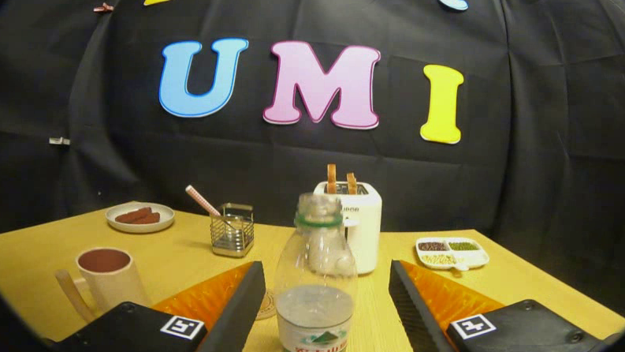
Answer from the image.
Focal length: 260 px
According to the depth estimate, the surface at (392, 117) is 74cm from the camera.
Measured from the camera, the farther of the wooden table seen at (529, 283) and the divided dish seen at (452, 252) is the divided dish.
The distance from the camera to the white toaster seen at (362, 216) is 40cm.
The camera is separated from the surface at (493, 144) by 74cm.
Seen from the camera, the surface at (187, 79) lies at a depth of 74cm.
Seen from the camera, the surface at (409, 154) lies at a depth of 74cm.
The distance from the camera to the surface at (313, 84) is 73cm.
